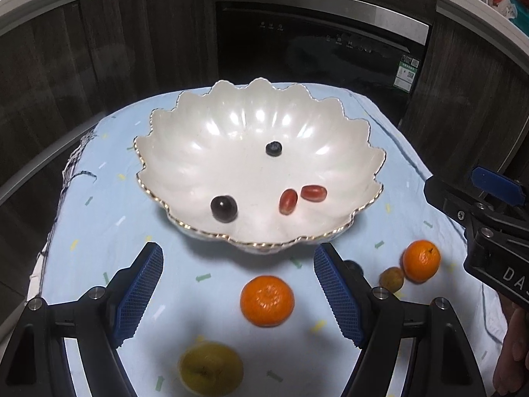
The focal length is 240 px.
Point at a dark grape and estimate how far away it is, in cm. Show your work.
Location: (224, 208)
Opposite edges: (223, 195), (223, 222)
Size in the image = 222 - 195 = 27 px
True size ~ 2.8 cm
Distance = focal length * true size / size in the image = 240 * 2.8 / 27 = 24.9 cm
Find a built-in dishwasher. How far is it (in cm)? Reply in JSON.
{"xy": [318, 49], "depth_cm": 48.6}
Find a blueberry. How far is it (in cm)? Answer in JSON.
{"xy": [274, 149], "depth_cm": 30.7}
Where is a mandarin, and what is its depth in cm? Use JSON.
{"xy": [267, 301], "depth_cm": 16.3}
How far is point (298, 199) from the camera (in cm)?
26.3
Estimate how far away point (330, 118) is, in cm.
30.8
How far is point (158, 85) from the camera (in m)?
0.63
